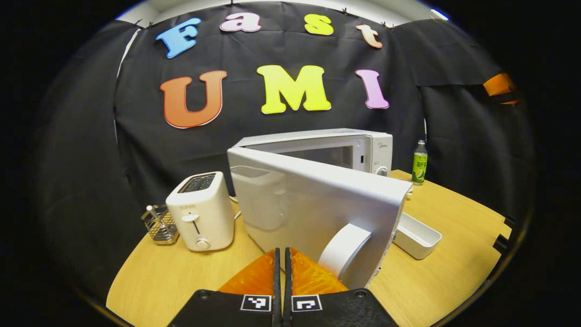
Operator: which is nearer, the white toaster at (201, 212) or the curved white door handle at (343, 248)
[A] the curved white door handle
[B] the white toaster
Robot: [A]
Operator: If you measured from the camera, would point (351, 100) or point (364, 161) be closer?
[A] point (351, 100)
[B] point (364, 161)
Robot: [B]
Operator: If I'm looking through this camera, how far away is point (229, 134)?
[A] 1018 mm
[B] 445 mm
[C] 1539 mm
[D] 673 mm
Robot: [D]
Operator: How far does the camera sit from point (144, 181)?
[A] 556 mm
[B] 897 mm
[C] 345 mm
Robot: [A]
